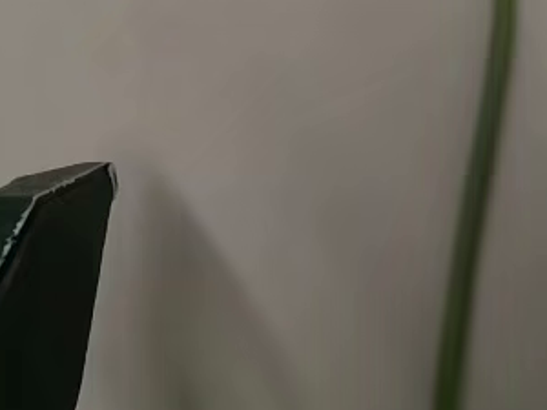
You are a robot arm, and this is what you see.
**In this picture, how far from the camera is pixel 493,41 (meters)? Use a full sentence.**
The distance between the lens and pixel 493,41 is 0.139 m.

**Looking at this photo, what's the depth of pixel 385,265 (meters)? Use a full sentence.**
The distance between the camera and pixel 385,265 comes out to 0.125 m.

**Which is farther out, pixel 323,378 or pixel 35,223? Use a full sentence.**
Ranking pixel 323,378 and pixel 35,223 by depth, the farther comes out as pixel 323,378.

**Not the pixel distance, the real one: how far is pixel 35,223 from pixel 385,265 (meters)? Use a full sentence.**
The Euclidean distance from pixel 35,223 to pixel 385,265 measures 0.069 m.

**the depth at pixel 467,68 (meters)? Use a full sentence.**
The depth at pixel 467,68 is 0.137 m.

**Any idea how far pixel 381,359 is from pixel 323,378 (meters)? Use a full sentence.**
The distance from pixel 381,359 to pixel 323,378 is 0.010 m.

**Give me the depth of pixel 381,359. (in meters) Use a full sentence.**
Looking through the camera, pixel 381,359 is about 0.121 m away.

